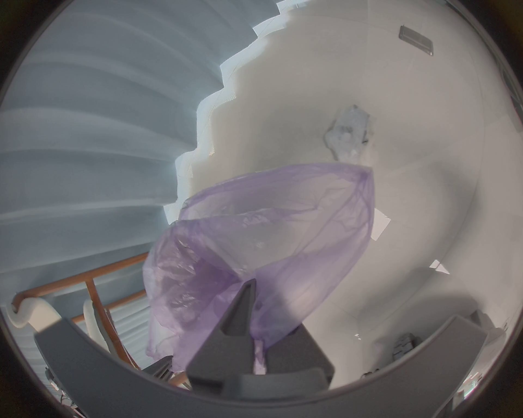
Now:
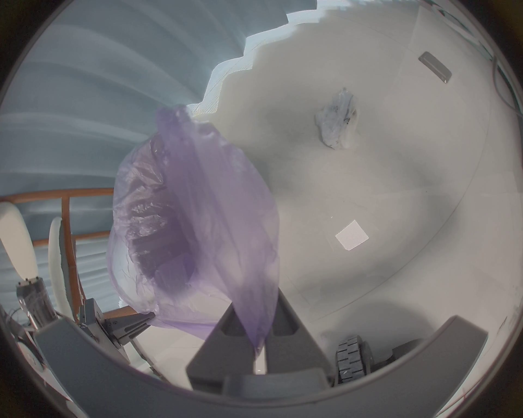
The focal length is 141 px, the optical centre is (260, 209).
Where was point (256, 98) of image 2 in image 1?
[253, 131]
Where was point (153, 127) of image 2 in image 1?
[156, 186]
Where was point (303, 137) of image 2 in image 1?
[317, 164]
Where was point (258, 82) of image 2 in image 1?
[250, 112]
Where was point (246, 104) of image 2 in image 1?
[245, 140]
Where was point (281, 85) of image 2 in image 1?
[276, 110]
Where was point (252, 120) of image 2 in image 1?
[258, 157]
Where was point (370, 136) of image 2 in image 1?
[385, 145]
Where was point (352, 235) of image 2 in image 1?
[389, 250]
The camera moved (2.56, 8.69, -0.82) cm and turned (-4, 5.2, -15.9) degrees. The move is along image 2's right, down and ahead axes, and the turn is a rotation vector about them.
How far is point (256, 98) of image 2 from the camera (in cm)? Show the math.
Same point in image 1: (253, 131)
Lens distortion: too large to triangulate
Estimated depth ~ 35.4 cm
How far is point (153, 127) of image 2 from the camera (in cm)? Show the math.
Same point in image 1: (156, 186)
Lens distortion: too large to triangulate
Estimated depth ~ 38.2 cm
